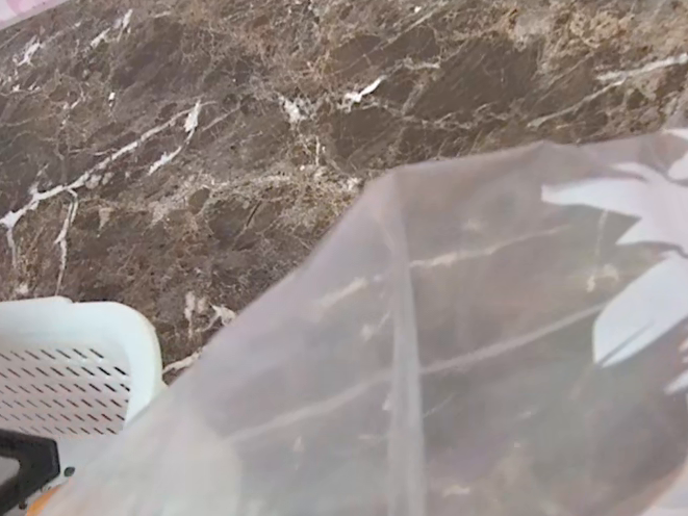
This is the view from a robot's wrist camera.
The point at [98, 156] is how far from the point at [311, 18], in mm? 185
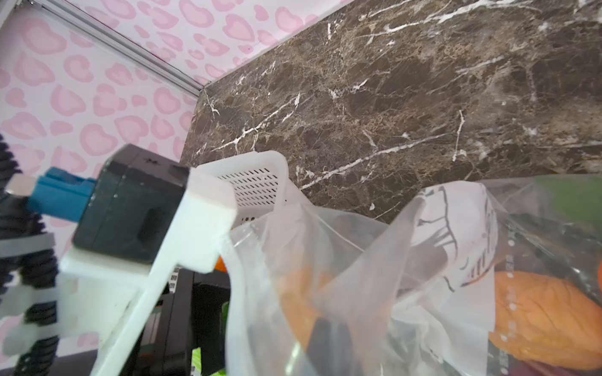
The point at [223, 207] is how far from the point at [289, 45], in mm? 550
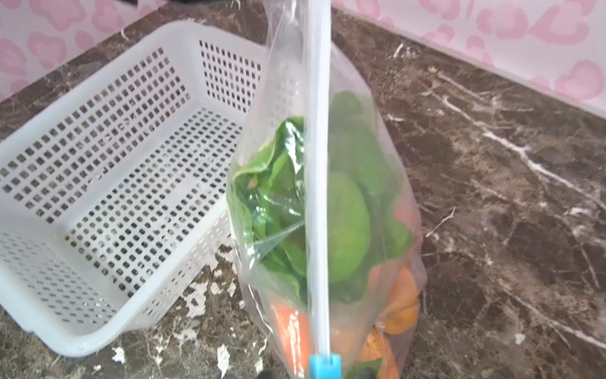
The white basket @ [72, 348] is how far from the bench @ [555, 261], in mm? 461
